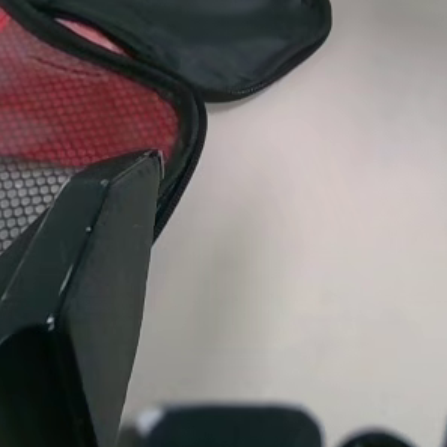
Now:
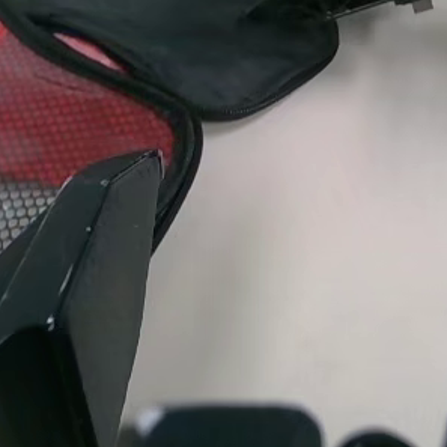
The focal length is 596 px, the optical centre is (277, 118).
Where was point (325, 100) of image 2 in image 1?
[321, 84]
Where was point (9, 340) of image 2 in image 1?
on the gripper
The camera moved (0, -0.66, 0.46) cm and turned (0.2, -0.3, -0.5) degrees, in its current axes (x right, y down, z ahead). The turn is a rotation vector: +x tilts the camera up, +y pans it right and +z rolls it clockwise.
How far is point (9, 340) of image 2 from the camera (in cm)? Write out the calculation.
Match in image 1: it moves with the camera, so can't triangulate
Depth ≈ 5.7 cm
